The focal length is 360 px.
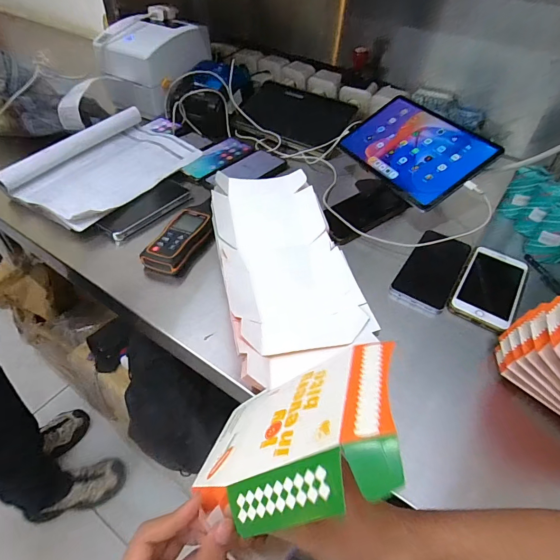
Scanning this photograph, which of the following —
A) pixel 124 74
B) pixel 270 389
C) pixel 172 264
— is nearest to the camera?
pixel 270 389

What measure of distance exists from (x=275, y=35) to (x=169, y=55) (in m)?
0.461

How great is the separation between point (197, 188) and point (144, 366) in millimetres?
332

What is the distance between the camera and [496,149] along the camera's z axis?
0.569 metres

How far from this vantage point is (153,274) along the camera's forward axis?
52.7 centimetres

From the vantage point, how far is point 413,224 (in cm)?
65.3

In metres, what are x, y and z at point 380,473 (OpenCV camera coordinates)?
(0.058, 0.111, 0.208)

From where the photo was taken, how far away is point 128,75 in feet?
2.585

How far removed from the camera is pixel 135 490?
40.89 inches

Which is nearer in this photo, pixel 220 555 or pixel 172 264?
pixel 220 555

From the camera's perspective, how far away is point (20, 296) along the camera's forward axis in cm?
85.7

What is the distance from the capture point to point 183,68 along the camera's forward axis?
0.857 metres

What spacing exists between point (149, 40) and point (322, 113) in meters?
0.405

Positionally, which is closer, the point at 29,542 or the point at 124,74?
the point at 124,74

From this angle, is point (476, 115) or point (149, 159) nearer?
point (149, 159)

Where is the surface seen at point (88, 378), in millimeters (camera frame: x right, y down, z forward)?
(-369, 189, 699)

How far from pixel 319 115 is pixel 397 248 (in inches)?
17.16

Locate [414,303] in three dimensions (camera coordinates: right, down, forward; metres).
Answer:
(0.187, 0.033, 0.506)

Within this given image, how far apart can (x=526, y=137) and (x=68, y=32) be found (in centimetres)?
213.8

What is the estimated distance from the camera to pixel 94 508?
0.996m

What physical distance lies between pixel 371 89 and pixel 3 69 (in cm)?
76.8

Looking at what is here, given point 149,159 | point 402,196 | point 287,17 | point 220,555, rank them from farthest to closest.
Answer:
point 287,17
point 149,159
point 402,196
point 220,555

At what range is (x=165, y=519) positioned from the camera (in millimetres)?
268
